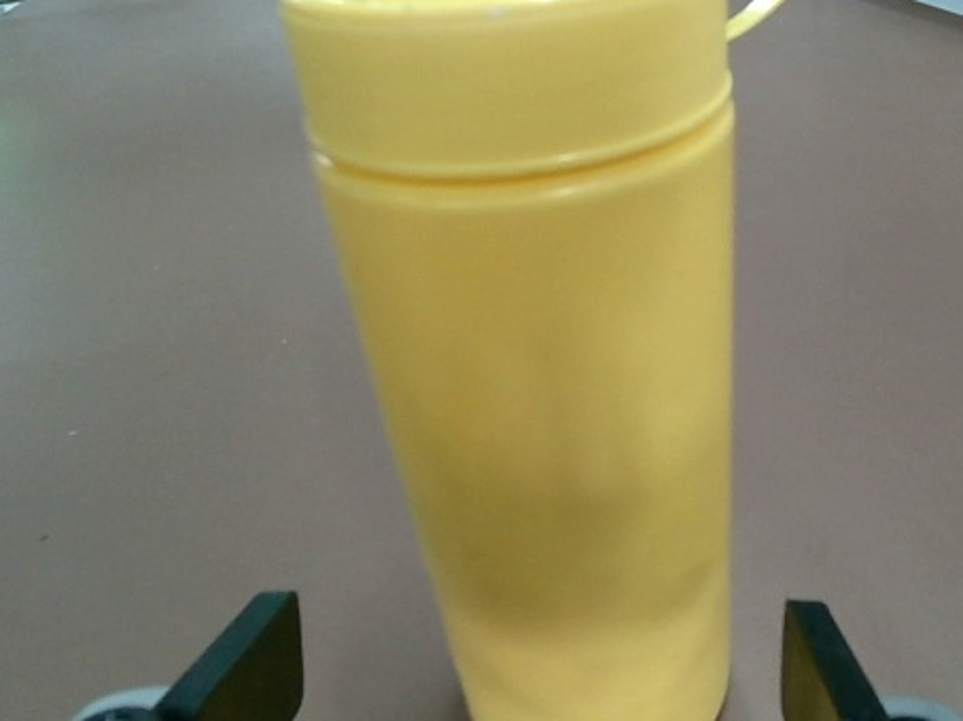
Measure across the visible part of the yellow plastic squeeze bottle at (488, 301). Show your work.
True size ≈ 5.6 cm
Endpoints: (355, 308), (730, 290)
Size in pixels = sqrt((730 - 355)^2 + (308 - 290)^2) = 375 px
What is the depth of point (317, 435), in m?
0.285
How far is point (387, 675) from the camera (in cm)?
20.4
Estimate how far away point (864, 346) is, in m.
0.299
